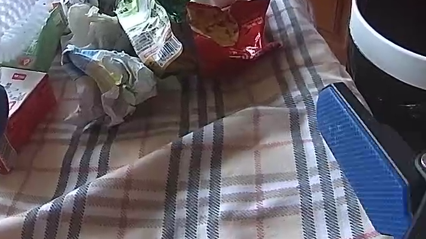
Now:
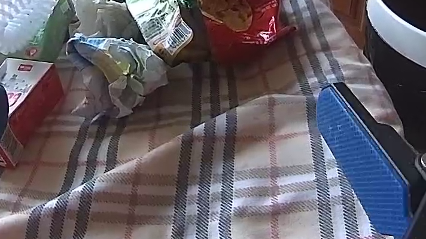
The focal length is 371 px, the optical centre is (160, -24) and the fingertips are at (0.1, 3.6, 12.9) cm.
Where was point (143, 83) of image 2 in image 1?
[135, 94]
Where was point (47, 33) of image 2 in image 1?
[40, 43]
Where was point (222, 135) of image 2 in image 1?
[209, 144]
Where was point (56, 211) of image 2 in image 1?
[51, 214]
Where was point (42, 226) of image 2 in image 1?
[37, 228]
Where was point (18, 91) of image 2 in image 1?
[12, 99]
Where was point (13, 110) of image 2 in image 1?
[10, 115]
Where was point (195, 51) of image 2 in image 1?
[184, 64]
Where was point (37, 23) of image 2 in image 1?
[31, 34]
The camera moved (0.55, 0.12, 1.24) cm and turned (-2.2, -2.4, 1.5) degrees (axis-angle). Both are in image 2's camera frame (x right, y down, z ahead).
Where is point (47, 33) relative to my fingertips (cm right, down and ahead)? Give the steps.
Same point in image 1: (40, 43)
Lens distortion: too large to triangulate
Estimated depth ≈ 29.8 cm
Right of the camera ≈ -9.5 cm
Down from the camera ≈ 4.7 cm
Offset = (right, down, depth) - fingertips = (-9.5, 4.7, 29.8) - (0.1, 3.6, 12.9) = (-9.6, 1.1, 16.9) cm
Would closing now pinch that exact spot? no
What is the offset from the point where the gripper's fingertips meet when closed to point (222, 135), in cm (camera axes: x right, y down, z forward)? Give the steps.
Same point in image 1: (209, 144)
Lens distortion: too large to triangulate
Estimated depth ≈ 20.4 cm
Right of the camera ≈ 3.7 cm
Down from the camera ≈ 9.5 cm
Offset = (right, down, depth) - fingertips = (3.7, 9.5, 20.4) - (0.1, 3.6, 12.9) = (3.6, 5.9, 7.5) cm
Would closing now pinch that exact spot? no
